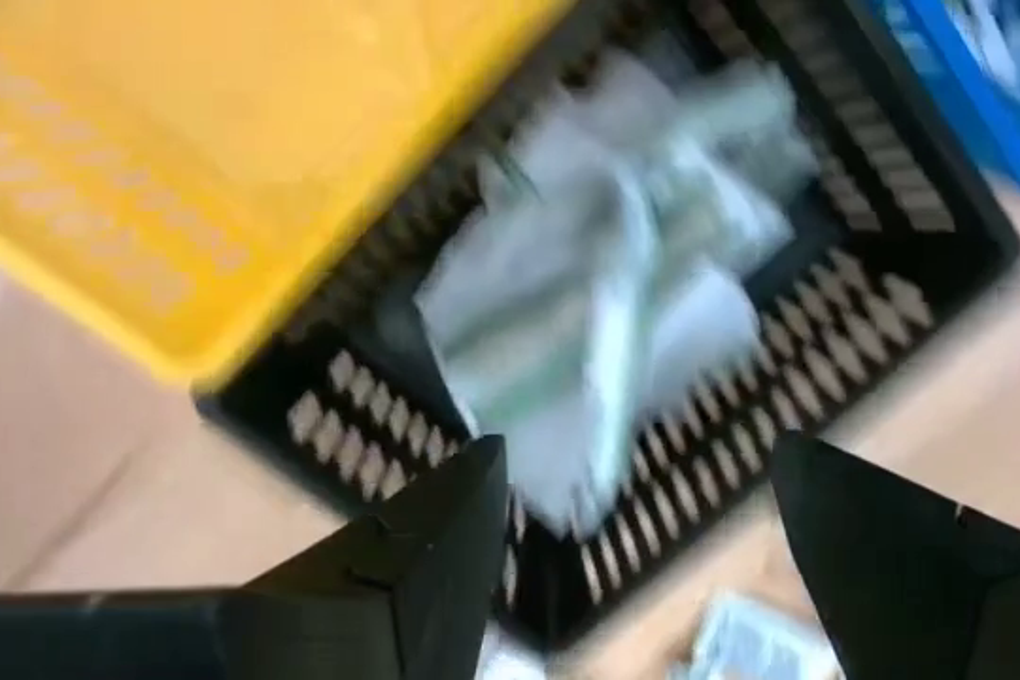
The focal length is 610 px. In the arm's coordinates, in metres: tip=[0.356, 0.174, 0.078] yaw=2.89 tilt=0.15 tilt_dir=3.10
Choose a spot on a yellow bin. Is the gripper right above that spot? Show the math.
Yellow bin: at (216, 153)
Where the gripper would land: (594, 366)
Error right in the image ≈ -0.092 m
Error up in the image ≈ 0.052 m
Image right, in the arm's axes = (cos(yaw), sin(yaw)) = (cos(2.89), sin(2.89)) = (-0.969, 0.249)
Image up, in the arm's axes = (-sin(yaw), cos(yaw)) = (-0.249, -0.969)
Move = error right × image right + error up × image up = -0.092 × (-0.969, 0.249) + 0.052 × (-0.249, -0.969) = (0.076, -0.073) m
Target = tip + move = (0.356, 0.174) + (0.076, -0.073) = (0.432, 0.101) m
Distance to move = √(0.076² + (-0.073)²) = 0.105 m
Lined up (within 0.02 m)? 0.105 ≥ 0.02, so no
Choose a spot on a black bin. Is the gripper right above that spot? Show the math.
Black bin: at (858, 284)
Where the gripper would land: (594, 366)
Error right in the image ≈ 0.073 m
Error up in the image ≈ 0.017 m
Image right, in the arm's axes = (cos(yaw), sin(yaw)) = (cos(2.89), sin(2.89)) = (-0.969, 0.249)
Image up, in the arm's axes = (-sin(yaw), cos(yaw)) = (-0.249, -0.969)
Move = error right × image right + error up × image up = 0.073 × (-0.969, 0.249) + 0.017 × (-0.249, -0.969) = (-0.075, 0.002) m
Target = tip + move = (0.356, 0.174) + (-0.075, 0.002) = (0.281, 0.176) m
Distance to move = √((-0.075)² + 0.002²) = 0.075 m
Lined up (within 0.02 m)? 0.075 ≥ 0.02, so no
